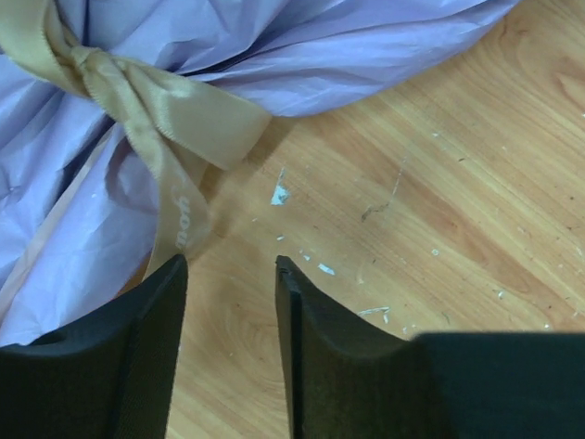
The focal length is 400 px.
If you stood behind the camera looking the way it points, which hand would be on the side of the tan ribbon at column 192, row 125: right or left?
Left.
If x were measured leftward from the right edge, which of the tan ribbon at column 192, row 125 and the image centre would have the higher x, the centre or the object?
The object.
